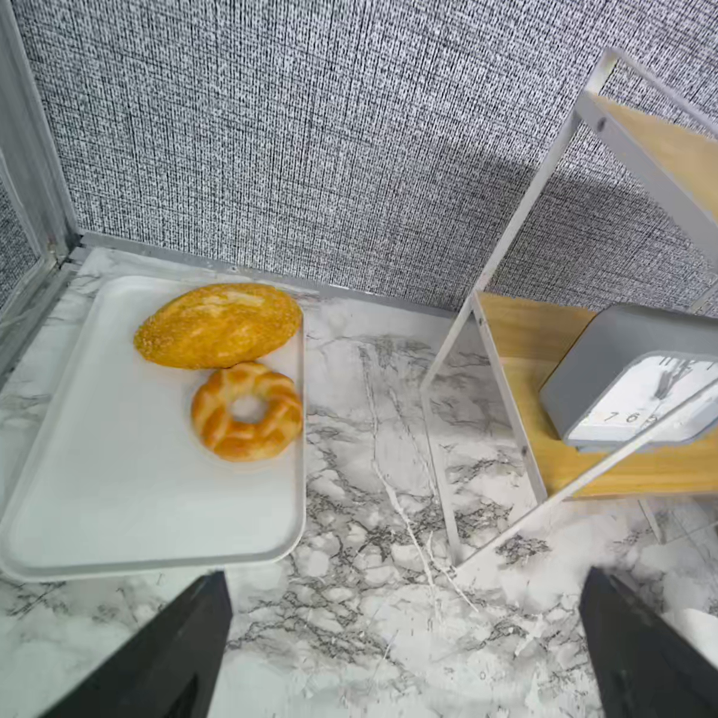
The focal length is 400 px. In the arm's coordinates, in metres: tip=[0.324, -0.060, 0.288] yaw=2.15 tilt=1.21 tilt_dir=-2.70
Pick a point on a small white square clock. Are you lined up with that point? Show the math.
Small white square clock: at (644, 357)
Spot straight below the gripper: (280, 691)
Offset right in the image ≈ 0.168 m
Offset up in the image ≈ 0.140 m
Image right, in the arm's axes = (cos(yaw), sin(yaw)) = (cos(2.15), sin(2.15)) = (-0.547, 0.837)
Image up, in the arm's axes = (-sin(yaw), cos(yaw)) = (-0.837, -0.547)
Move = offset right · image right + offset up · image up = 0.168 · (-0.547, 0.837) + 0.140 · (-0.837, -0.547) = (-0.209, 0.064) m
New position = tip + move = (0.324, -0.060) + (-0.209, 0.064) = (0.115, 0.004) m
Distance to move = √((-0.209)² + 0.064²) = 0.219 m
Lined up (within 0.02 m)? 0.219 ≥ 0.02, so no
